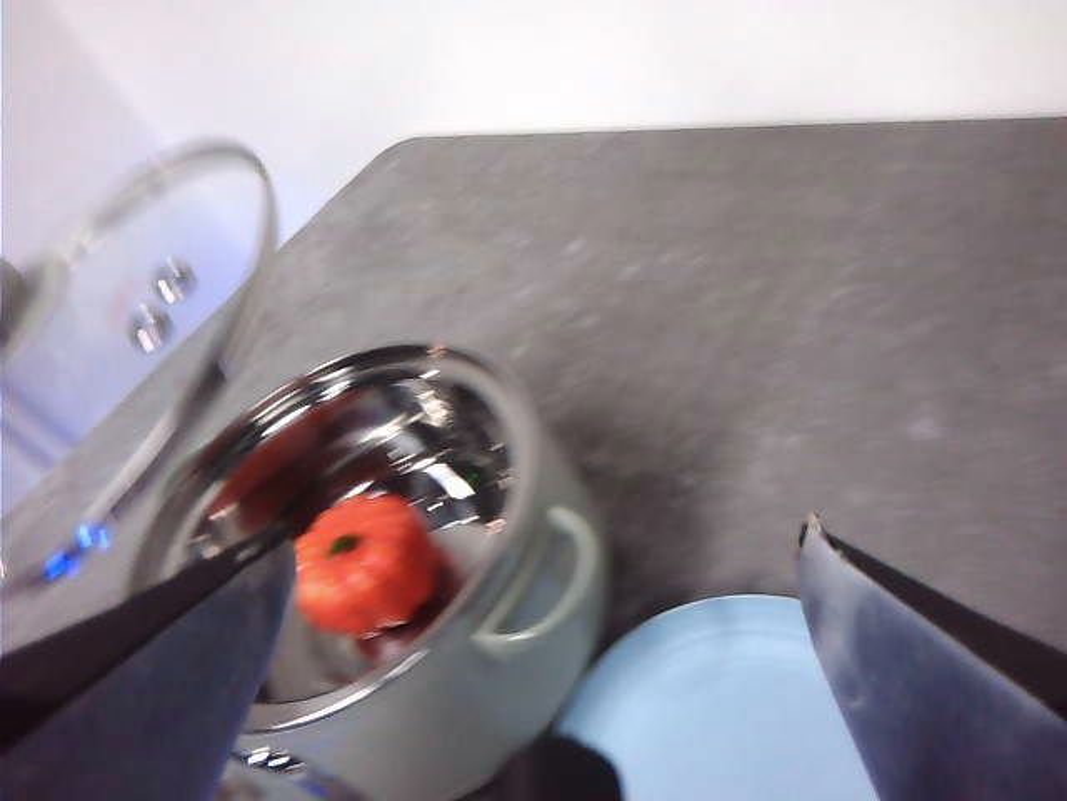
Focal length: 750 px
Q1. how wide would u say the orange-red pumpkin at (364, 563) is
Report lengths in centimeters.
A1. 7.8

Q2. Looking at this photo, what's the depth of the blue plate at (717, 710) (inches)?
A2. 15.3

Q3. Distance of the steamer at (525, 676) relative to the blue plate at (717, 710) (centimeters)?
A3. 10.6

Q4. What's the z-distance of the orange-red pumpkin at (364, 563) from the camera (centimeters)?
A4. 39.8

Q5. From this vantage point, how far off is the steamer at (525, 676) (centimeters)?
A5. 35.6

